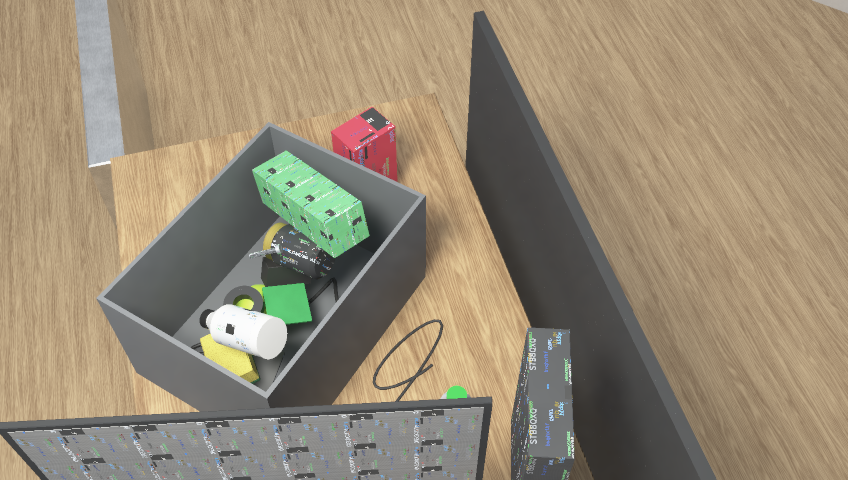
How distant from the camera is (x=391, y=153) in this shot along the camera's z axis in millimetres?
1579

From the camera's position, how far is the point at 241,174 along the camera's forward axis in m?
1.450

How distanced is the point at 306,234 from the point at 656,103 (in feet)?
6.605

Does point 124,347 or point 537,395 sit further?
point 124,347

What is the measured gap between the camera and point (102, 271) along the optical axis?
2.665 m

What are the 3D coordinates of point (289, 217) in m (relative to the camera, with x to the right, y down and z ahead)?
(-0.209, -0.035, 1.399)

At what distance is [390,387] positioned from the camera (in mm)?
1420

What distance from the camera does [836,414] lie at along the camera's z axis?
238.7 centimetres

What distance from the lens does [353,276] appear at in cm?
154.8

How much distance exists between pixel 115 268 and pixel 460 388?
5.512 ft

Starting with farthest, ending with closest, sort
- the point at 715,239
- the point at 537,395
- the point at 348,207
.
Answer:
the point at 715,239 > the point at 348,207 > the point at 537,395

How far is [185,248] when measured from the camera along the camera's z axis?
4.586ft

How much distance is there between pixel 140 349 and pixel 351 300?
1.073 ft

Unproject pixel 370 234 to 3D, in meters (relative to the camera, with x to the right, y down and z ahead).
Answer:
(-0.091, -0.009, 1.536)

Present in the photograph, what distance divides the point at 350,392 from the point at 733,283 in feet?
5.232

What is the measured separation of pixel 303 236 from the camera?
4.536 feet

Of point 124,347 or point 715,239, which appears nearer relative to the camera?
point 124,347

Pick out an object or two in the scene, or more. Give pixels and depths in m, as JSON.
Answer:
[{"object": "box", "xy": [311, 203], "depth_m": 1.332}, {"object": "bottle", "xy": [246, 330], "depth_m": 1.293}]
